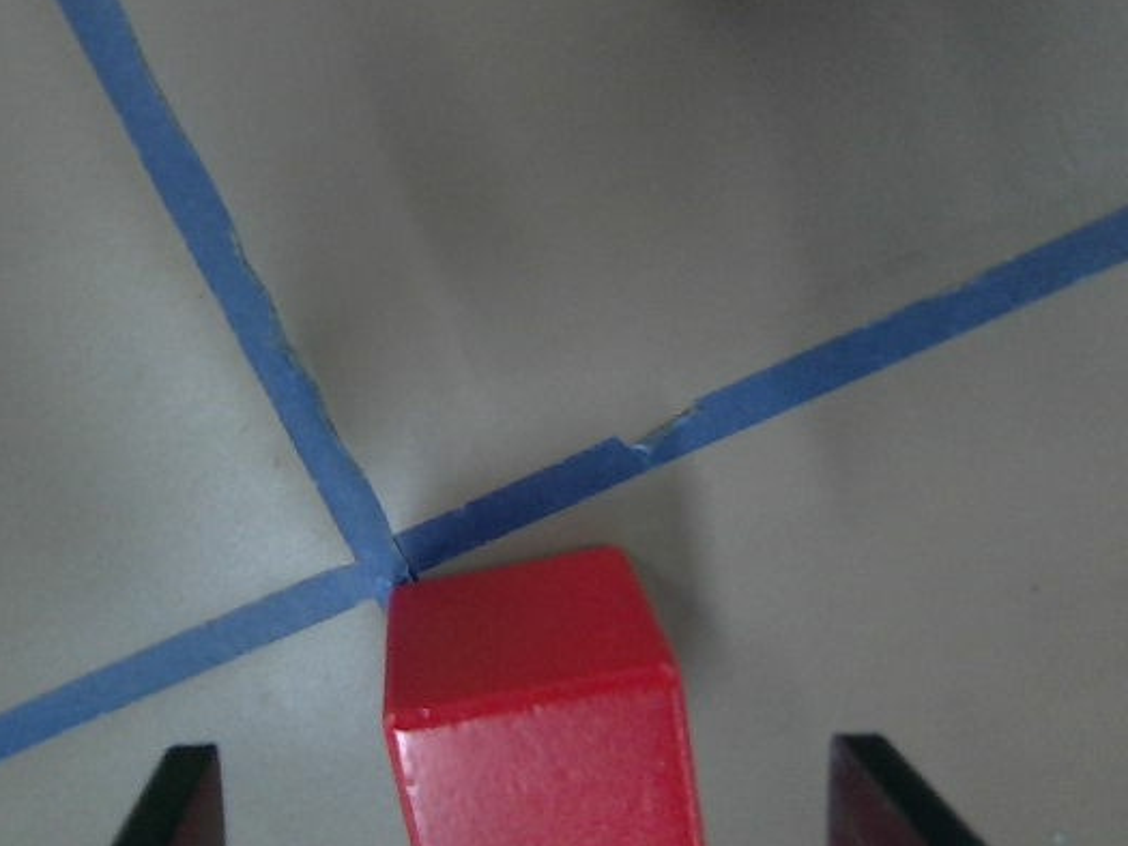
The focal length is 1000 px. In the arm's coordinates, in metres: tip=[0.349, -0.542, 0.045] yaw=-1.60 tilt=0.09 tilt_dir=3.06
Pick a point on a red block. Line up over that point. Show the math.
Red block: pixel (542, 754)
Going straight down, the gripper lands at: (518, 759)
Offset right in the picture ≈ 0.003 m
Offset up in the picture ≈ 0.001 m
Picture right, in the arm's axes = (cos(yaw), sin(yaw)) = (cos(-1.60), sin(-1.60)) = (-0.029, -1.000)
Picture up, in the arm's axes = (-sin(yaw), cos(yaw)) = (1.000, -0.029)
Move = offset right · picture right + offset up · picture up = 0.003 · (-0.029, -1.000) + 0.001 · (1.000, -0.029) = (0.001, -0.003) m
New position = tip + move = (0.349, -0.542) + (0.001, -0.003) = (0.350, -0.545) m
Distance to move = √(0.001² + (-0.003)²) = 0.003 m
Lined up to begin with (within 0.02 m)? 0.003 < 0.02, so yes
